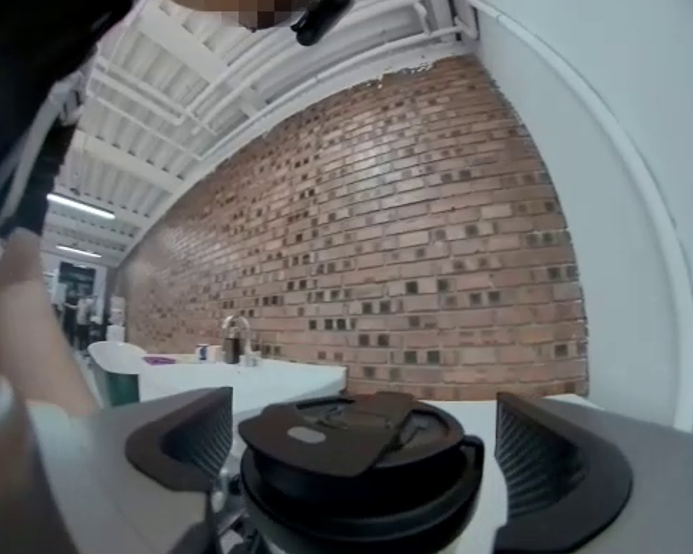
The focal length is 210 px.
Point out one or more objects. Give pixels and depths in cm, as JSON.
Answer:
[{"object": "brick wall", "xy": [396, 244], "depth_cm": 80.3}]

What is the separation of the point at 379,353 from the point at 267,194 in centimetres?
111.5

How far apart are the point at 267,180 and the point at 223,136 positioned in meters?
1.38

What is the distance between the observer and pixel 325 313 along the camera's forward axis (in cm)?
89.2

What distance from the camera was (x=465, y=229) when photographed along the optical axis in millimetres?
693

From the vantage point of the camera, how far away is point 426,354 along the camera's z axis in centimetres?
66.9

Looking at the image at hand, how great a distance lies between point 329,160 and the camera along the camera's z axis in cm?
107.9

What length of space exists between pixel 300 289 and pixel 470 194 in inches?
31.61

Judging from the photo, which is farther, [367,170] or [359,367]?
[367,170]

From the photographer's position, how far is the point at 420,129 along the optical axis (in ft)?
2.83

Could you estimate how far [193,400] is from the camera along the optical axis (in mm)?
57

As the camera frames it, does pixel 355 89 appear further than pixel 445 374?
Yes

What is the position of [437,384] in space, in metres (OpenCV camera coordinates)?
(0.299, 0.354, 0.628)

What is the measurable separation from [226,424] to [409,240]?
31.14 inches

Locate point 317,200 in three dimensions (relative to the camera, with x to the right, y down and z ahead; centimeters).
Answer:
(-14.2, -37.9, 104.7)

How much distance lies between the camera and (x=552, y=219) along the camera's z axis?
1.807 ft

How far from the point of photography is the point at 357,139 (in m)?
1.02

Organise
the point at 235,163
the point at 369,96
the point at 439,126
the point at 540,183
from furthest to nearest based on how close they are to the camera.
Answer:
the point at 235,163 > the point at 369,96 > the point at 439,126 > the point at 540,183
